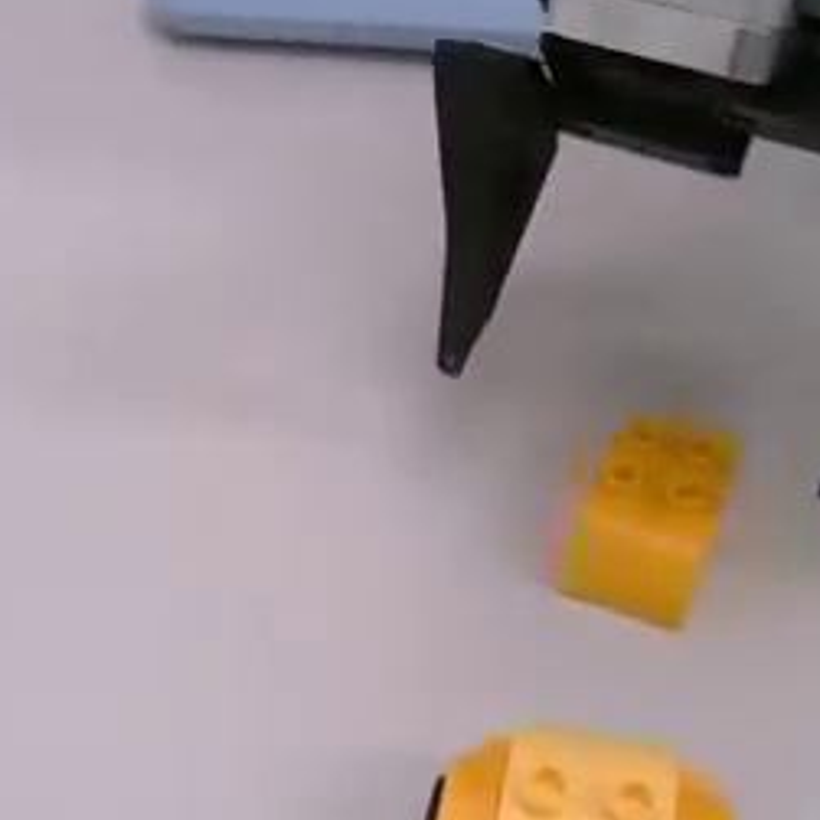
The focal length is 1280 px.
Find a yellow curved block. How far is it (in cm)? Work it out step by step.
Location: (651, 504)
Edge pixels: (618, 608), (678, 421)
Apparent size = sqrt((678 - 618)^2 + (608 - 421)^2) = 196 px
True size: about 5.1 cm
Depth = focal length * true size / apparent size = 1280 * 5.1 / 196 = 33.3 cm
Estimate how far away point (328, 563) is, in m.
0.326
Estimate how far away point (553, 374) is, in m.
0.376
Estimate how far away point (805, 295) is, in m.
0.401
